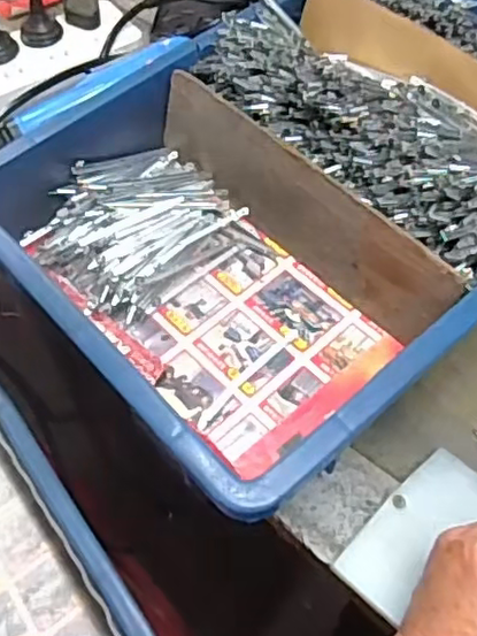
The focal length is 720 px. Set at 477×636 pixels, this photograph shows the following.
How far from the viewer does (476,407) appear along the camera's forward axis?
443mm

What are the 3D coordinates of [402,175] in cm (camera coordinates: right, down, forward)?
(10.2, -9.0, 44.6)

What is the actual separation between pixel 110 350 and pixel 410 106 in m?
0.247

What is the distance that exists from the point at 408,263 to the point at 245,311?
110 mm

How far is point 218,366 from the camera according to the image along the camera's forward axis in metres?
0.451

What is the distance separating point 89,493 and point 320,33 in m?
0.559

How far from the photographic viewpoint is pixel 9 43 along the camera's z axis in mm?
580

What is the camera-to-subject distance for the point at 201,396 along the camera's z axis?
1.449 feet

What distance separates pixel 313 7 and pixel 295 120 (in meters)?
0.114

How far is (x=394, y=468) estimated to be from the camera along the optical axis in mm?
422

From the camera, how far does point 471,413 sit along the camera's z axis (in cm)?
44.2

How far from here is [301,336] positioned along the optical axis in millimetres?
463

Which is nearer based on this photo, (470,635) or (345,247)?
(470,635)

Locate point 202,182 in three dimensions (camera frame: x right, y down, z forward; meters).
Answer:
(-0.026, -0.100, 0.515)

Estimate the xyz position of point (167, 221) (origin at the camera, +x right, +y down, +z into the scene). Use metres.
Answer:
(-0.050, -0.069, 0.495)

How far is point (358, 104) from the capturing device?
45.5 cm

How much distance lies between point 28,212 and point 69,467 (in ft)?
1.354

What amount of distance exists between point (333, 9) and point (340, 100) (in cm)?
11.8

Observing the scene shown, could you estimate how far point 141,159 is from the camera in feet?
1.733
